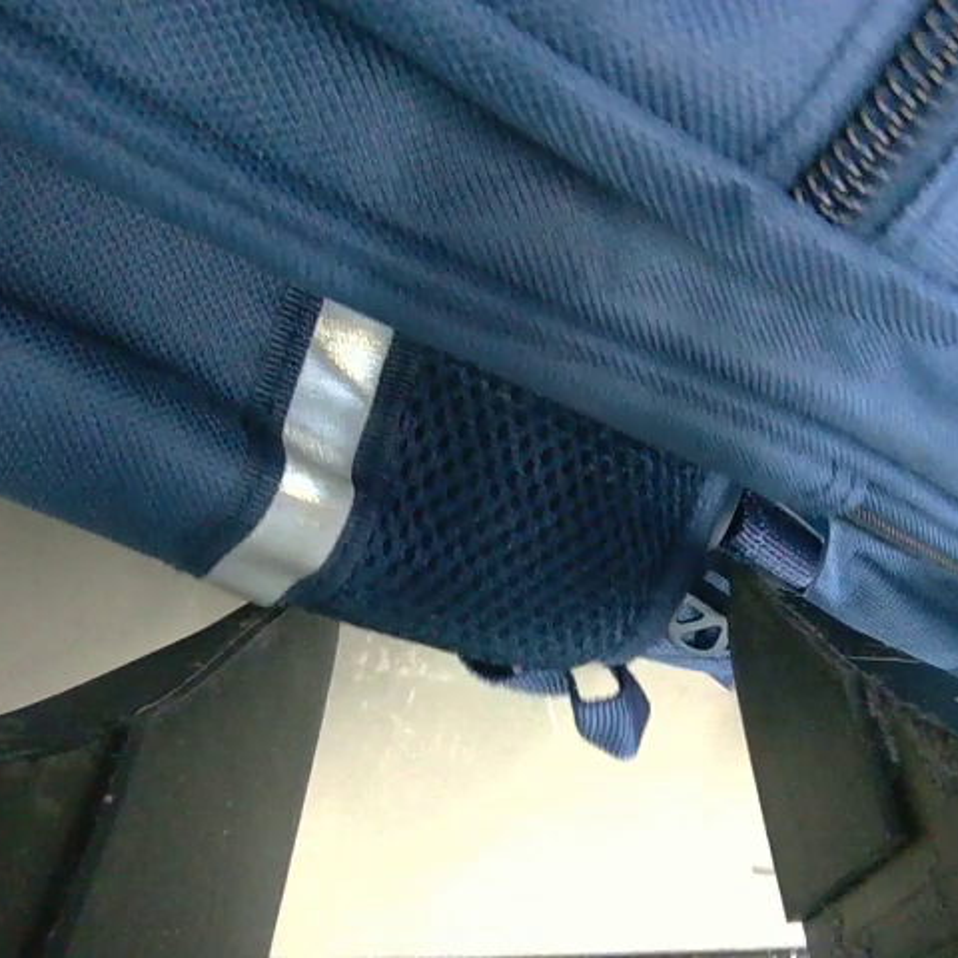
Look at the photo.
Say how far the tool tip is from the bag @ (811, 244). No need to be exact.
Estimated at 4 in.
